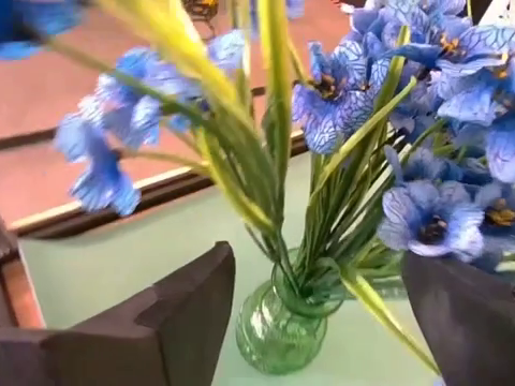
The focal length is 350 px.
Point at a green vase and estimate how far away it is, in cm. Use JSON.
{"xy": [281, 327], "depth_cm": 25.2}
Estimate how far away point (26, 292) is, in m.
0.299
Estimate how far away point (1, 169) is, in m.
1.367
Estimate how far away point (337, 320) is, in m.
0.350
